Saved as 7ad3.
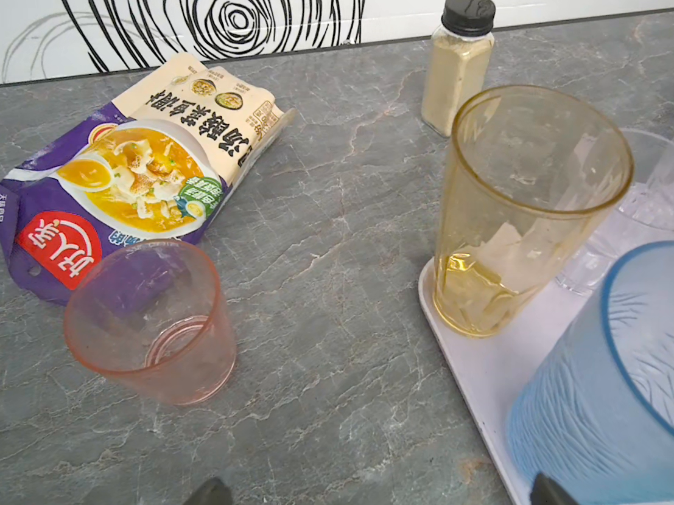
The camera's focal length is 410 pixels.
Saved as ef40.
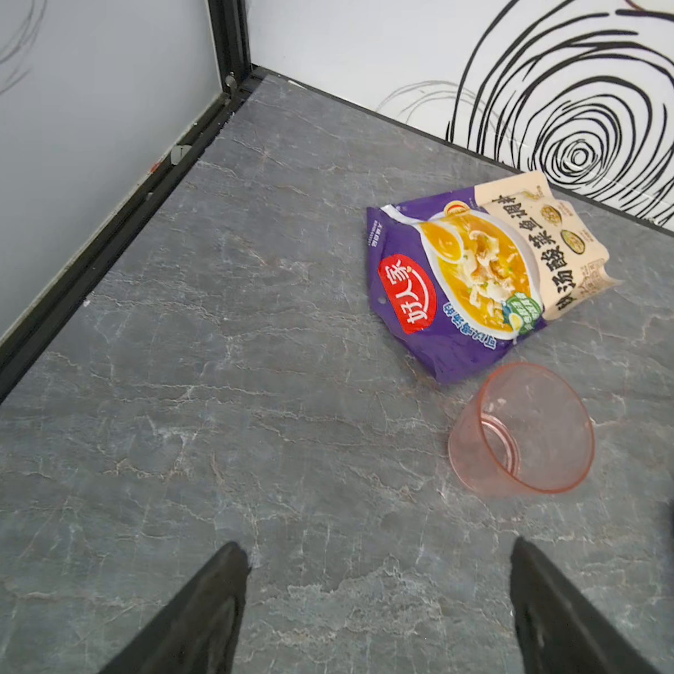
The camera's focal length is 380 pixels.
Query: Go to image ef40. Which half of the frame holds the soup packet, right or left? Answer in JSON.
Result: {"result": "right"}
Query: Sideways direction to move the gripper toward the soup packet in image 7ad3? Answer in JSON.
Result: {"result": "left"}
